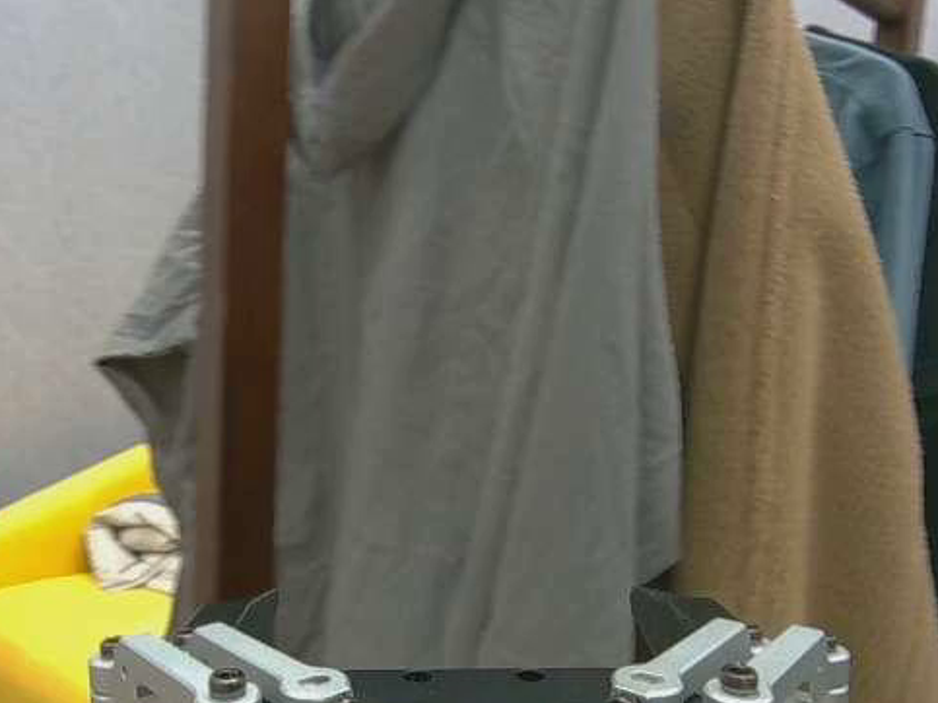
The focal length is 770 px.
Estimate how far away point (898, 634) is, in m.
0.32
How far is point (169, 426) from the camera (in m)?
0.62
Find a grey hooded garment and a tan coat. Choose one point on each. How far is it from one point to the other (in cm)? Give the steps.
Grey hooded garment: pixel (480, 408), depth ≈ 33.9 cm
Tan coat: pixel (804, 503), depth ≈ 31.5 cm
Gap across the image ≈ 13.8 cm
Depth gap = 33.9 - 31.5 = 2.4 cm
Total distance = sqrt(gap across the image^2 + depth gap^2) = sqrt(13.8^2 + 2.4^2) = 14.0 cm
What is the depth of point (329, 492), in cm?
46.8
